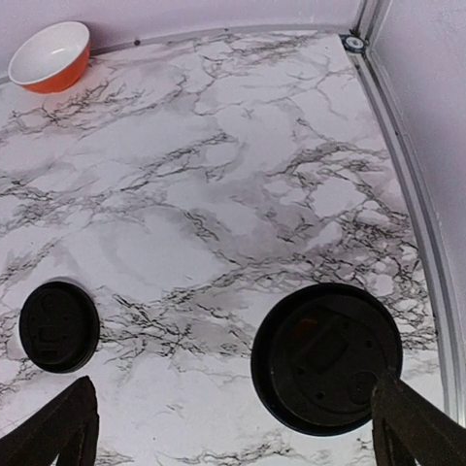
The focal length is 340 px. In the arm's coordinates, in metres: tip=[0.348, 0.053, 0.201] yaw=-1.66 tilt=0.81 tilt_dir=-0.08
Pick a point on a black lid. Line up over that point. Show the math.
Black lid: pixel (324, 345)
Where the gripper would land: (237, 367)
Offset right in the image ≈ 0.047 m
Offset up in the image ≈ 0.016 m
Image right, in the arm's axes = (cos(yaw), sin(yaw)) = (cos(-1.66), sin(-1.66)) = (-0.089, -0.996)
Image up, in the arm's axes = (-sin(yaw), cos(yaw)) = (0.996, -0.089)
Move = offset right · image right + offset up · image up = 0.047 · (-0.089, -0.996) + 0.016 · (0.996, -0.089) = (0.012, -0.048) m
Target = tip + move = (0.348, 0.053) + (0.012, -0.048) = (0.360, 0.005) m
Distance to move = √(0.012² + (-0.048)²) = 0.049 m
Lined up already (within 0.02 m)? 0.049 ≥ 0.02, so no
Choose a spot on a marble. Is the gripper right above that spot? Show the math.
Marble: pixel (211, 177)
Where the gripper would land: (237, 367)
Offset right in the image ≈ -0.023 m
Offset up in the image ≈ 0.183 m
Image right, in the arm's axes = (cos(yaw), sin(yaw)) = (cos(-1.66), sin(-1.66)) = (-0.089, -0.996)
Image up, in the arm's axes = (-sin(yaw), cos(yaw)) = (0.996, -0.089)
Move = offset right · image right + offset up · image up = -0.023 · (-0.089, -0.996) + 0.183 · (0.996, -0.089) = (0.184, 0.007) m
Target = tip + move = (0.348, 0.053) + (0.184, 0.007) = (0.532, 0.060) m
Distance to move = √(0.184² + 0.007²) = 0.184 m
Lined up (within 0.02 m)? 0.184 ≥ 0.02, so no
